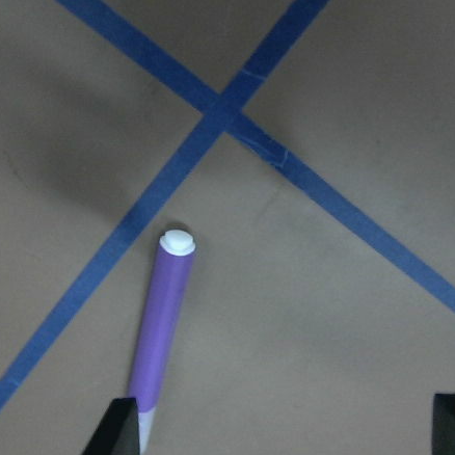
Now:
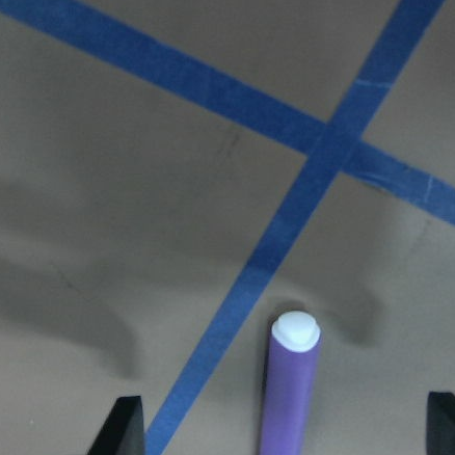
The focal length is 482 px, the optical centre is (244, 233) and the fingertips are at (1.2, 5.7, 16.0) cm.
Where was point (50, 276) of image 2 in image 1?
[2, 162]
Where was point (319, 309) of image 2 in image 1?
[197, 232]
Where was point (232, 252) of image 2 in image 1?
[139, 175]
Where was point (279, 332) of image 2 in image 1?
[165, 242]
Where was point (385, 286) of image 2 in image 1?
[247, 225]
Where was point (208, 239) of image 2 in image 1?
[124, 160]
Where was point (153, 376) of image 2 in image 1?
[66, 262]
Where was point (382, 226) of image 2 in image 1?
[250, 179]
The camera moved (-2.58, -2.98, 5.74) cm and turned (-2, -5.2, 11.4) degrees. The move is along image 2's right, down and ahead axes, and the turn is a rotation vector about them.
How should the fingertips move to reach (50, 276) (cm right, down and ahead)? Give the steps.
Same point in image 1: (2, 162)
Lens distortion: small
With the camera's turn undone = (2, 162) rotated by (2, 5.2, -11.4) degrees = (43, 191)
Parallax in y = 191 - 276 = -85 px
Pixels from centre = 191 - 233 = -42 px
Depth = (focal length · move down - pixels from centre · move ahead) / parallax = (482 · (-2.98) - (-42) · 5.74) / (-85) = (-1436.36 - (-241.08)) / (-85) = -1195.28 / (-85) = 14.1 cm
Right of the camera = (x - centre x) · depth / focal length = (50 - 244) · 14.1 / 482 = -5.7 cm
Down from the camera = (y - centre y) · depth / focal length = (276 - 233) · 14.1 / 482 = 1.3 cm
From the fingertips = (right, down, depth) - fingertips = (-5.7, 1.3, 14.1) - (1.2, 5.7, 16.0) = (-6.9, -4.4, -1.9) cm
Between the fingers? no
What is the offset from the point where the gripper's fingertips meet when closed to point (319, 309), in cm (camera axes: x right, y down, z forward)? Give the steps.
Same point in image 1: (197, 232)
Lens distortion: small
With the camera's turn undone = (197, 232) rotated by (2, 5.2, -11.4) degrees = (240, 220)
Parallax in y = 220 - 309 = -89 px
Pixels from centre = 220 - 233 = -13 px
Depth = (focal length · move down - pixels from centre · move ahead) / parallax = (482 · (-2.98) - (-13) · 5.74) / (-89) = (-1436.36 - (-74.62)) / (-89) = -1361.74 / (-89) = 15.3 cm
Right of the camera = (x - centre x) · depth / focal length = (319 - 244) · 15.3 / 482 = 2.4 cm
Down from the camera = (y - centre y) · depth / focal length = (309 - 233) · 15.3 / 482 = 2.4 cm
From the fingertips = (right, down, depth) - fingertips = (2.4, 2.4, 15.3) - (1.2, 5.7, 16.0) = (1.2, -3.3, -0.7) cm
Between the fingers? no
